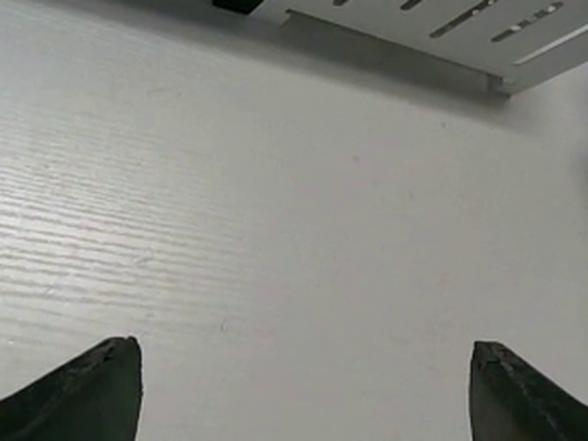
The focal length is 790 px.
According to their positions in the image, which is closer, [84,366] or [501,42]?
[84,366]

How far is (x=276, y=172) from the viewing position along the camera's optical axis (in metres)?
0.404

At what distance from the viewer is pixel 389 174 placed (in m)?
0.440

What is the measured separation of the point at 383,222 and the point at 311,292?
2.44 inches

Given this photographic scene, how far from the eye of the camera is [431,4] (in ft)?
1.289

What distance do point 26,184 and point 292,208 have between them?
0.130 metres

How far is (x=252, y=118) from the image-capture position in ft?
1.323

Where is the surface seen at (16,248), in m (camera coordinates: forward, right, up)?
(0.334, -0.116, -0.012)

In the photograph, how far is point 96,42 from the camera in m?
0.370

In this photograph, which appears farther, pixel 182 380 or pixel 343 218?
pixel 343 218

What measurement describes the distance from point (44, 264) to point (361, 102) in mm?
196

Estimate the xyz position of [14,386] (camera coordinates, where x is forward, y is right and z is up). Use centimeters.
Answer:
(32.2, -11.4, -6.8)

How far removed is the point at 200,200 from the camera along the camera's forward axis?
1.246 ft

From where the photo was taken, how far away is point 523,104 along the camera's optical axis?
506mm

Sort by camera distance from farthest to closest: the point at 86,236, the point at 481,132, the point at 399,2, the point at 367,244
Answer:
the point at 481,132
the point at 367,244
the point at 399,2
the point at 86,236

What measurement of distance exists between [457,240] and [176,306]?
17.8cm

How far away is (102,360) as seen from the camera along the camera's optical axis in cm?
13.1

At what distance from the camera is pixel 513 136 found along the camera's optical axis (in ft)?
1.624

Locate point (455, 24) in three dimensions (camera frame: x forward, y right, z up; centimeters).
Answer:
(41.3, 8.5, 10.2)

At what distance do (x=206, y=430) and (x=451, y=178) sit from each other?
0.684 ft

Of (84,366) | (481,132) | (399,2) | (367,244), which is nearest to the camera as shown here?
(84,366)

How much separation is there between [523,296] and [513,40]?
0.152 metres
